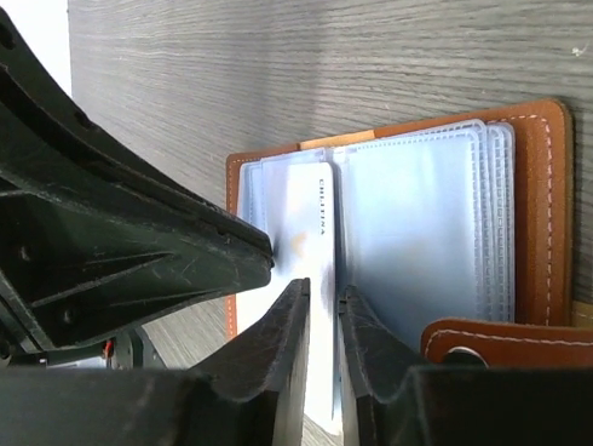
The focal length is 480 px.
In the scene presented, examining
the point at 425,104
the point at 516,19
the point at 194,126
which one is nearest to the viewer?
the point at 516,19

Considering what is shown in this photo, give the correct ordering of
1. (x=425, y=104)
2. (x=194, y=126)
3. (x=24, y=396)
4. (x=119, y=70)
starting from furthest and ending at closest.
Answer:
(x=119, y=70) > (x=194, y=126) > (x=425, y=104) > (x=24, y=396)

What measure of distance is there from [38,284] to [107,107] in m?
0.34

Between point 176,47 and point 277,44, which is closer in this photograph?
point 277,44

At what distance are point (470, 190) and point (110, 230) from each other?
0.11 metres

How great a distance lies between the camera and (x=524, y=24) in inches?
3.98

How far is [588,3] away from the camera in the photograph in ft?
0.29

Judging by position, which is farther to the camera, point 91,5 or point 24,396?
point 91,5

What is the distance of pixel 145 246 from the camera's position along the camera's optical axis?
0.16 m

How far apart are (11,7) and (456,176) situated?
682mm

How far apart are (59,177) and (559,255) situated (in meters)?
0.13

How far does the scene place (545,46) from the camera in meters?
0.10

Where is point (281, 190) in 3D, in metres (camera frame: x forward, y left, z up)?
(0.180, 0.005, 0.012)

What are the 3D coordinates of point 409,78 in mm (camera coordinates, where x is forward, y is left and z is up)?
(131, -32, 40)

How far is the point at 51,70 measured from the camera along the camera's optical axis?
65.0cm

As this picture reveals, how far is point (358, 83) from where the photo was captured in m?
0.15

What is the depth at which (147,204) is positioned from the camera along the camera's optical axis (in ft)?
0.51

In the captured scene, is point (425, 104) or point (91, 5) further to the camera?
point (91, 5)

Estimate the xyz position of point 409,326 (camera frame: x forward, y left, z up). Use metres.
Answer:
(0.125, -0.031, -0.028)

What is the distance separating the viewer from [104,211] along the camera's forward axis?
0.14 meters

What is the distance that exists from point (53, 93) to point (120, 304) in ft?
0.25

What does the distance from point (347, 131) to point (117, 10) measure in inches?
12.79

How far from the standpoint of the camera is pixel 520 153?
101mm
